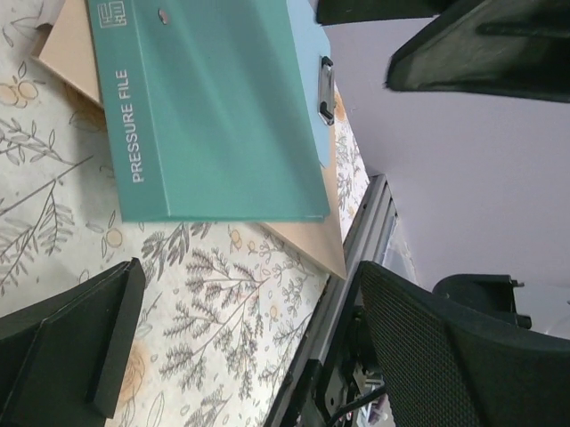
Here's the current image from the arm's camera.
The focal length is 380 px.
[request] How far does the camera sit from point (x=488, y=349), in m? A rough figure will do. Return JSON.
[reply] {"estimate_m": 0.07}
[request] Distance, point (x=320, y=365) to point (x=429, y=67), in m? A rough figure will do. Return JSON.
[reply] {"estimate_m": 0.27}
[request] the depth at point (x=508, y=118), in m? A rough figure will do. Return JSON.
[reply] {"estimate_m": 0.55}
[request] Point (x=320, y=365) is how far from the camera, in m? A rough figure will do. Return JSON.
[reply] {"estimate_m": 0.34}
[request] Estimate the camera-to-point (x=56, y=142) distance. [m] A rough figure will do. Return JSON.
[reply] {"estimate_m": 0.17}
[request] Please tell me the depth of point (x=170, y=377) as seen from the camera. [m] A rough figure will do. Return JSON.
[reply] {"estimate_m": 0.20}
